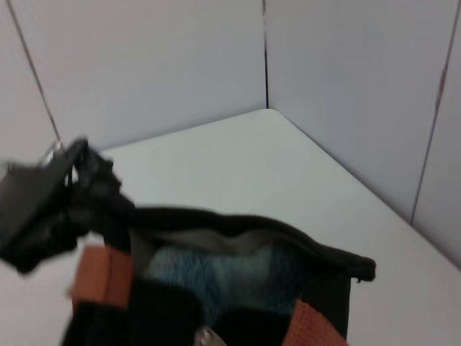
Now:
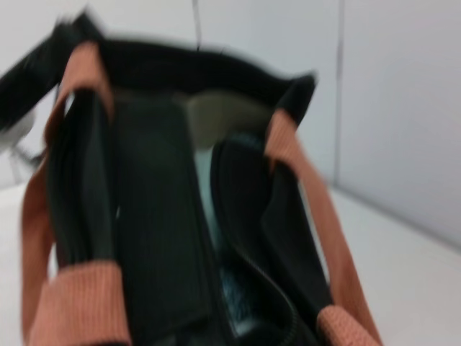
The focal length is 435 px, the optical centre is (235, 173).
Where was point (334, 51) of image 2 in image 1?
[438, 76]
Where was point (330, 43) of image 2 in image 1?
[434, 65]
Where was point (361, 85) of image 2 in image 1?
out of view
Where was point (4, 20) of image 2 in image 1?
out of view
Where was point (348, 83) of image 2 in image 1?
[450, 119]
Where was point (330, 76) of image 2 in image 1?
[426, 102]
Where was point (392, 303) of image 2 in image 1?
out of view
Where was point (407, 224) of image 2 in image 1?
out of view
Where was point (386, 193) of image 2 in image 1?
out of view
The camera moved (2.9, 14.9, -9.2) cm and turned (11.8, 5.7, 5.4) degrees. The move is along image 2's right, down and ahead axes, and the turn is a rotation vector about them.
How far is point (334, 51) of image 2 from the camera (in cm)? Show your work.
Same point in image 1: (438, 76)
Lens distortion: small
Corrected for the turn = (438, 76) rotated by (-11.8, -5.7, -5.4) degrees = (378, 154)
Parallax in y = 154 - 51 = 103 px
Pixels from centre = 154 - 173 = -19 px
Depth = (focal length * move down - pixels from centre * move ahead) / parallax = (435 * 14.9 - (-19) * (-9.2)) / 103 = (6481.5 - 174.8) / 103 = 6306.7 / 103 = 61.2 cm
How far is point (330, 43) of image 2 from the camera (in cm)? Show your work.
Same point in image 1: (434, 65)
Lens distortion: small
Corrected for the turn = (434, 65) rotated by (-11.8, -5.7, -5.4) degrees = (372, 144)
Parallax in y = 144 - 43 = 101 px
Pixels from centre = 144 - 173 = -29 px
Depth = (focal length * move down - pixels from centre * move ahead) / parallax = (435 * 14.9 - (-29) * (-9.2)) / 101 = (6481.5 - 266.8) / 101 = 6214.7 / 101 = 61.5 cm
